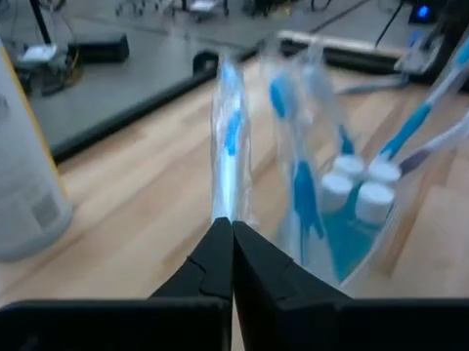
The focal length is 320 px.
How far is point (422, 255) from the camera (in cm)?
29.3
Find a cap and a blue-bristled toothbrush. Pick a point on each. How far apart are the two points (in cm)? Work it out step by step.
Cap: pixel (375, 196), depth ≈ 22.2 cm
Blue-bristled toothbrush: pixel (283, 98), depth ≈ 20.0 cm
Gap across the image ≈ 9.5 cm
Depth gap = 22.2 − 20.0 = 2.2 cm
Straight-line distance = √(gap across the image² + depth gap²) = √(9.5² + 2.2²) = 9.8 cm
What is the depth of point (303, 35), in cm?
77.9
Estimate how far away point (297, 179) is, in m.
0.229
